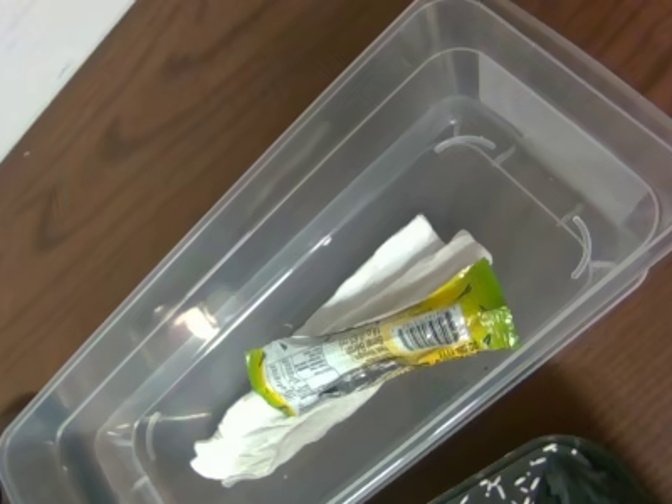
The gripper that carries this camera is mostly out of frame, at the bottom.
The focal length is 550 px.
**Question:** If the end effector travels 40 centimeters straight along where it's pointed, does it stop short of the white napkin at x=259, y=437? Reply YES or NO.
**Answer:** NO

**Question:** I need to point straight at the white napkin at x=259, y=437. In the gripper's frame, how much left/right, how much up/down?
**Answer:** left 0.2 centimeters and down 12.7 centimeters

